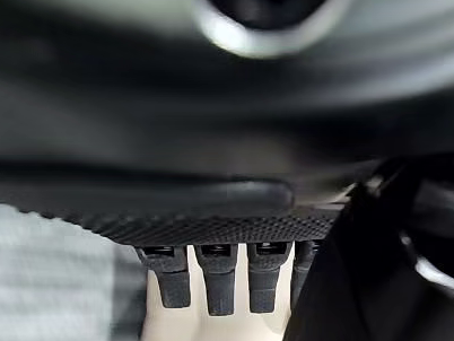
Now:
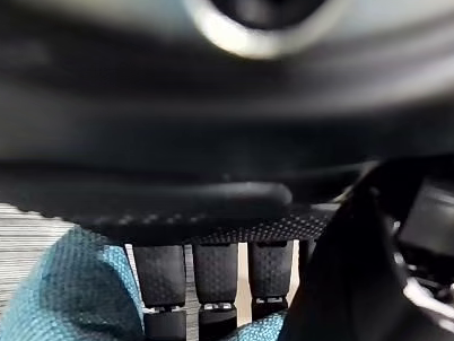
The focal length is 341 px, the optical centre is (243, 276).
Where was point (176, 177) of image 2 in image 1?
on the gripper
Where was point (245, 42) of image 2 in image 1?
moved
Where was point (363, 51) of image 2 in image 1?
moved
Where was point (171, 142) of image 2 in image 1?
on the gripper
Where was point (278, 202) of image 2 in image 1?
on the gripper
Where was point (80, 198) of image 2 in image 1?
on the gripper
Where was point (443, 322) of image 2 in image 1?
moved
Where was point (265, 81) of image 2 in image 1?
on the gripper
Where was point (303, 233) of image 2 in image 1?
on the gripper
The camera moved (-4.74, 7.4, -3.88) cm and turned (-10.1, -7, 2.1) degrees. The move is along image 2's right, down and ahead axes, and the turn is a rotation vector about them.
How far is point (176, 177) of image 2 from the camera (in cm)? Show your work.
Same point in image 1: it moves with the camera, so can't triangulate
Depth ≈ 6.0 cm
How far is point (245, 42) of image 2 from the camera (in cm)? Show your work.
Same point in image 1: it moved, so can't triangulate
Depth ≈ 4.5 cm
